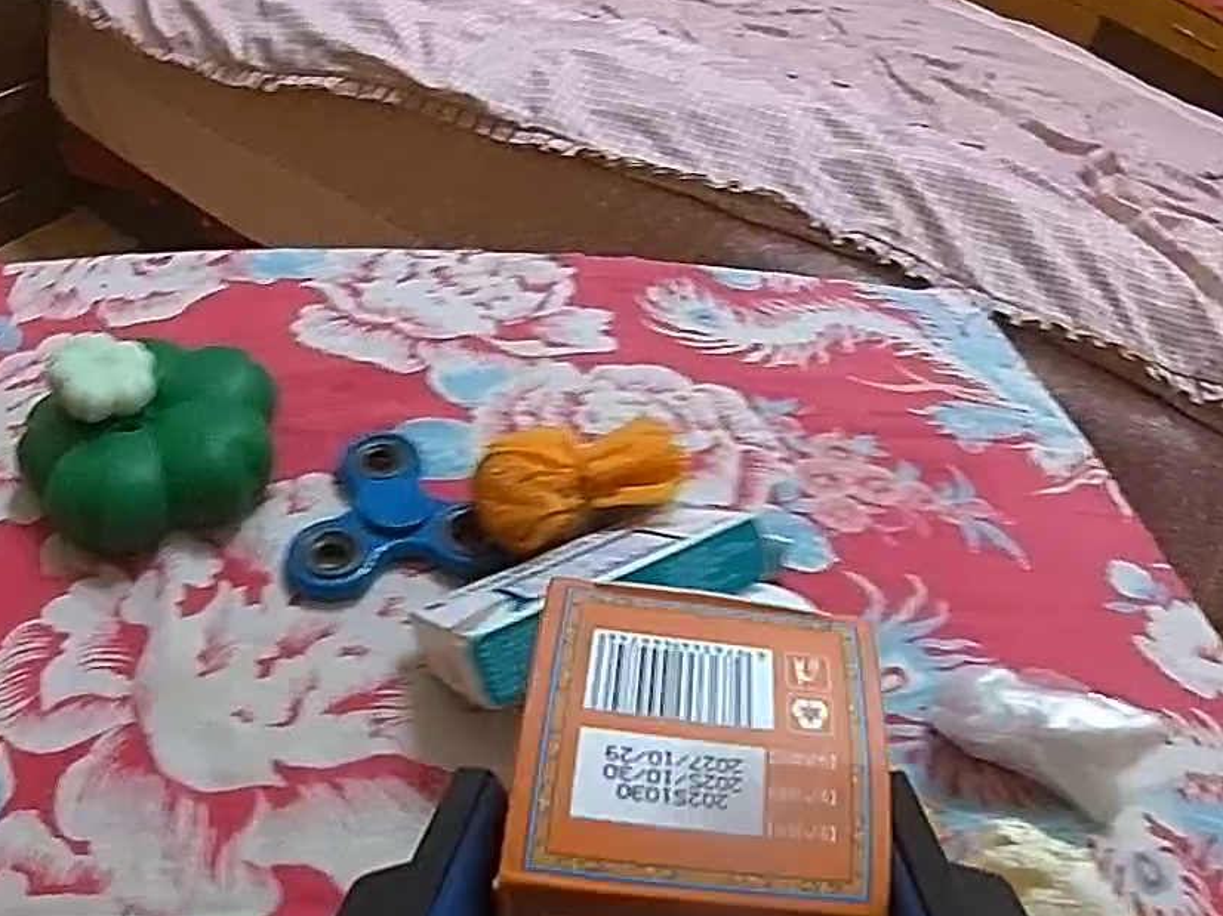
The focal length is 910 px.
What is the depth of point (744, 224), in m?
0.771
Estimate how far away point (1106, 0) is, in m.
2.279
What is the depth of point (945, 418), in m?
0.403
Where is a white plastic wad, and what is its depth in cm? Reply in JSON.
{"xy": [1046, 736], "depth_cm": 25.0}
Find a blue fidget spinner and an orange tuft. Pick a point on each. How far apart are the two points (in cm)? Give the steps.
Blue fidget spinner: at (394, 529), depth ≈ 26.9 cm
Orange tuft: at (572, 484), depth ≈ 27.7 cm
Gap in the image plane ≈ 5.6 cm
Depth gap = 27.7 − 26.9 = 0.8 cm
Straight-line distance = √(gap in the image plane² + depth gap²) = √(5.6² + 0.8²) = 5.7 cm
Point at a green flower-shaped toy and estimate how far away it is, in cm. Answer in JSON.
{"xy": [150, 455], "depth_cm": 24.3}
